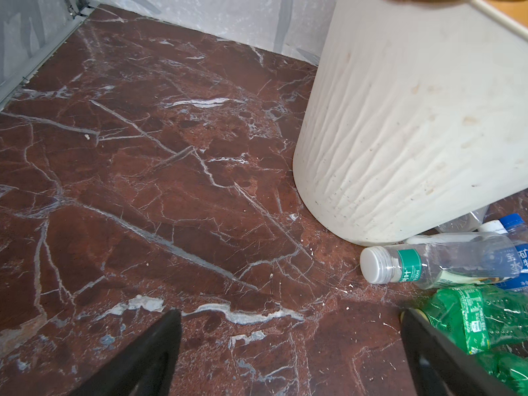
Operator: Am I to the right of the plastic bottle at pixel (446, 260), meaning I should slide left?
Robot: no
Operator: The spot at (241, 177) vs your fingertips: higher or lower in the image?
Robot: higher
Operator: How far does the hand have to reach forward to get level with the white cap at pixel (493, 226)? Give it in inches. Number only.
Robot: 8.4
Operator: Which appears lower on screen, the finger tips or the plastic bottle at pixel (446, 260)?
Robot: the finger tips
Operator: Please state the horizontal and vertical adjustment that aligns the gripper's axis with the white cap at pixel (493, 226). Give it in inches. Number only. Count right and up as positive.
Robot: (12.1, -3.8)
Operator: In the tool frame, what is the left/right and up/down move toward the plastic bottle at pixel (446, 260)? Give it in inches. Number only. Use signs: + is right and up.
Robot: (7.5, -3.8)
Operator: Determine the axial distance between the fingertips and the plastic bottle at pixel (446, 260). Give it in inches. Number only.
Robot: 5.6
